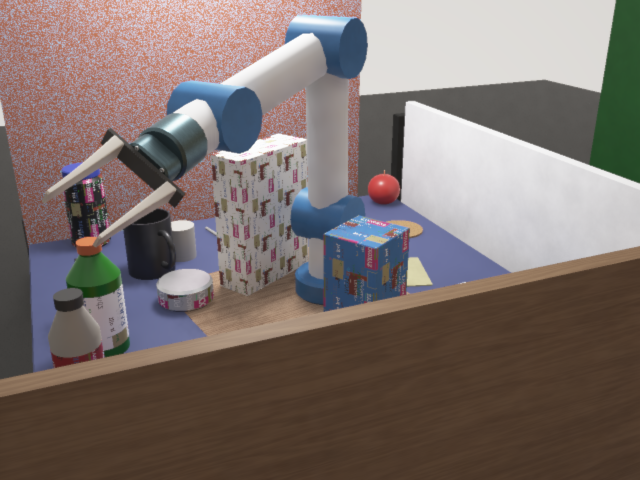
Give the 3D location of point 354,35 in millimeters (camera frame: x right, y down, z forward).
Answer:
(46, -270, 877)

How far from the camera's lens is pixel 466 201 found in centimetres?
128.6

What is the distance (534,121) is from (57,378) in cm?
503.4

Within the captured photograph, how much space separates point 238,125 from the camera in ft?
2.565

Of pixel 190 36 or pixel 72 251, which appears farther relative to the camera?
pixel 190 36

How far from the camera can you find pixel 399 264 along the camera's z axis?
0.742 metres

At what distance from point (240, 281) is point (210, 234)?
10.27 inches

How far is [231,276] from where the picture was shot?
104.7 centimetres

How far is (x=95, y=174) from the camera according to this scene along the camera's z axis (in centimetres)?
116.8

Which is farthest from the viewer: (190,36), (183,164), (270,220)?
(190,36)

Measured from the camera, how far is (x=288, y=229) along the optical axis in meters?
1.083

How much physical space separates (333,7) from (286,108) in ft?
0.799

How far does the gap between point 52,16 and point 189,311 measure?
26.50 inches

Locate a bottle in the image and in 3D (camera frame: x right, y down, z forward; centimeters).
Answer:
(101,294), at (-27.7, 6.9, 84.2)

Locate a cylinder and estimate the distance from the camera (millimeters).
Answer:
(184, 240), 1144 millimeters

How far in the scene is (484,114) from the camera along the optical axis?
5248 mm

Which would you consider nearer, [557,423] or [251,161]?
[557,423]

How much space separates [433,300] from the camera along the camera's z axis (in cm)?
51.4

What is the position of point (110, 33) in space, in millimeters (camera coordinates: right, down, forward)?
(-414, -408, 1313)
